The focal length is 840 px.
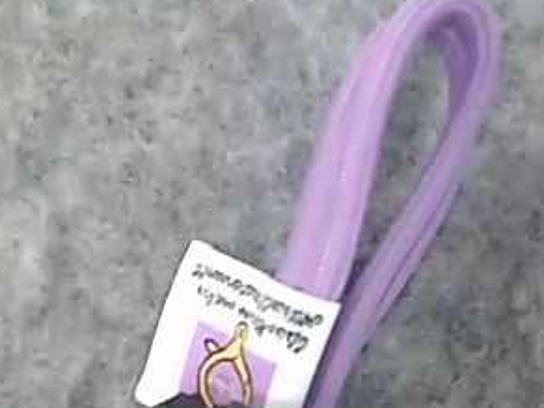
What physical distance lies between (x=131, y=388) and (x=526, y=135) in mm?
81

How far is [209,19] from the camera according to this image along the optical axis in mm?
149

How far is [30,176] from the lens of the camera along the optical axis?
0.140 meters

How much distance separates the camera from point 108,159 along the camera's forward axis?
0.142 meters

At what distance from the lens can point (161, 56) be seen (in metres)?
0.146

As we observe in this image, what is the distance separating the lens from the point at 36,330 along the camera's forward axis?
0.135 meters

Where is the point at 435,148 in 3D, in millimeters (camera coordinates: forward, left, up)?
(148, -28, 10)

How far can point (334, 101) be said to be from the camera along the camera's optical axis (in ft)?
0.475

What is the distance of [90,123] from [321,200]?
0.041 m

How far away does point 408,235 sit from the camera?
14.3cm

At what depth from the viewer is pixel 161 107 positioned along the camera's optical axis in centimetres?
14.4

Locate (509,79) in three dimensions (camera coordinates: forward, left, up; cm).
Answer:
(15.2, -4.2, 2.2)

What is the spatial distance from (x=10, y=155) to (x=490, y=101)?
3.26 inches

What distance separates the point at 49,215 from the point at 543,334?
8.6 cm

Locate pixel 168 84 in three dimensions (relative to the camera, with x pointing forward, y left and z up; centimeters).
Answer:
(14.5, 1.8, 2.0)

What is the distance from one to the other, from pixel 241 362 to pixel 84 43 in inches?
2.36

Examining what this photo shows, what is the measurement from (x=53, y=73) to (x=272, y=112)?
1.47 inches

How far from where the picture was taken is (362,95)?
0.454 feet
